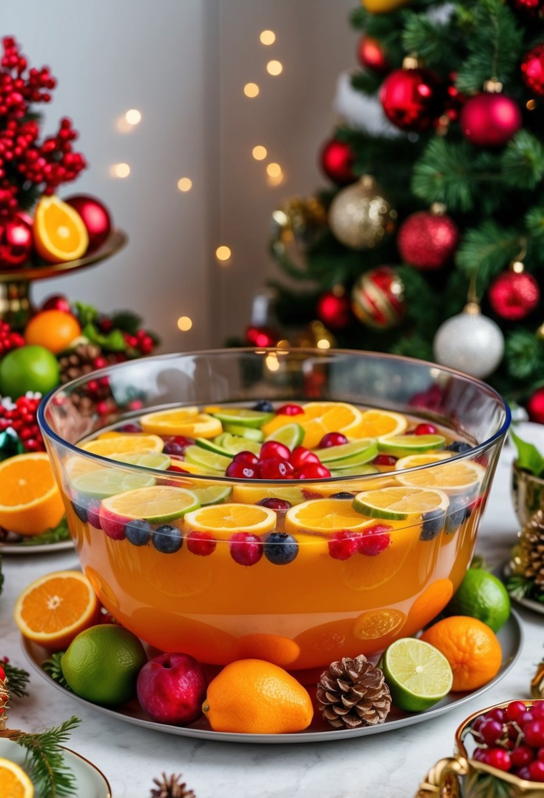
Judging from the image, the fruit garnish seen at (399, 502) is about 68 mm long.
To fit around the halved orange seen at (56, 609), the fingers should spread 68 mm.
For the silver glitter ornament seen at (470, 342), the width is 76 mm.
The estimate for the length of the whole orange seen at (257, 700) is 76 mm.
